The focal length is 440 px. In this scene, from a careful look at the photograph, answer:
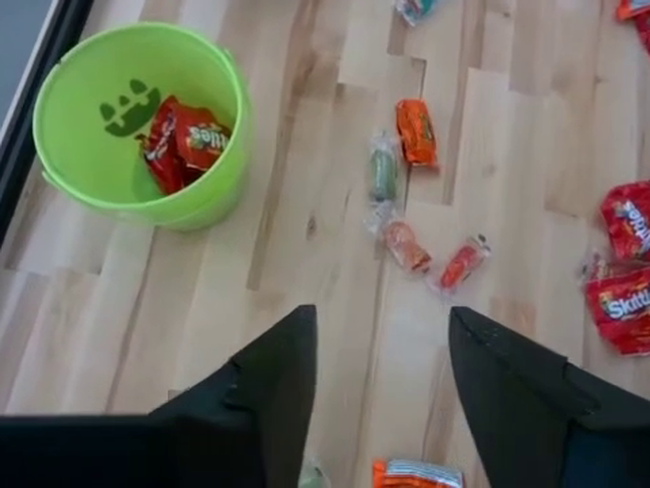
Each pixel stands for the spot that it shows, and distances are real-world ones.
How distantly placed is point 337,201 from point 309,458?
227 mm

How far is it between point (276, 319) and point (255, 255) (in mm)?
62

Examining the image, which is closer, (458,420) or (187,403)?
(187,403)

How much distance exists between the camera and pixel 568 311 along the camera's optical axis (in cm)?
38.6

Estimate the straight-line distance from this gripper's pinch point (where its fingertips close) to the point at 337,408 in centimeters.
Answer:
28.8

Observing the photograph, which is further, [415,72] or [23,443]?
[415,72]

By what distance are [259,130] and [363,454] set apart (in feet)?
1.023

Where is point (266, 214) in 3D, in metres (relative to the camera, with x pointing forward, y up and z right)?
(0.415, 0.027, -0.055)

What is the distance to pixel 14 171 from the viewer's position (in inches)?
16.40

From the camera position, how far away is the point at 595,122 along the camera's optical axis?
0.432 meters

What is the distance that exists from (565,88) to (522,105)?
5.2cm

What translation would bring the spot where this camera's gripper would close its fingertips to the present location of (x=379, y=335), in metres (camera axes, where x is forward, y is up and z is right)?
(0.276, -0.061, 0.034)

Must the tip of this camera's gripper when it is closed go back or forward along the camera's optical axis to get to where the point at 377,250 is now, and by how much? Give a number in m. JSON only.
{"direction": "forward", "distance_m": 0.295}

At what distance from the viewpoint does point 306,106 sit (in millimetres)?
442

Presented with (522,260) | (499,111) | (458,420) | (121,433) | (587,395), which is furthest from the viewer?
(499,111)

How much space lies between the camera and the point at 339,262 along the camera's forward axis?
1.320 ft

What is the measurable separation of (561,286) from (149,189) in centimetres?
39.1

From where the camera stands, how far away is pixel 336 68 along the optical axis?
0.452m

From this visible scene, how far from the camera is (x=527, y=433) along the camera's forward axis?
0.224 ft

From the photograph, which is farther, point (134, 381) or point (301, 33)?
point (301, 33)

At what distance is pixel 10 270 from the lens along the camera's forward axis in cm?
40.6

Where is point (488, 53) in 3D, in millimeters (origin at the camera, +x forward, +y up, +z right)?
(453, 200, 172)

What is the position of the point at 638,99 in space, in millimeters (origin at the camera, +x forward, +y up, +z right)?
(437, 150, 325)

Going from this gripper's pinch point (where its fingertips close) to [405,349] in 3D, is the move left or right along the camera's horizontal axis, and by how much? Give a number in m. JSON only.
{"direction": "right", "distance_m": 0.056}

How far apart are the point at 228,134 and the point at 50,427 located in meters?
0.377

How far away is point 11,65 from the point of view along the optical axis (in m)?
1.426

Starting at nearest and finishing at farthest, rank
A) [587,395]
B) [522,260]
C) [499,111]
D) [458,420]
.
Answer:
[587,395], [458,420], [522,260], [499,111]
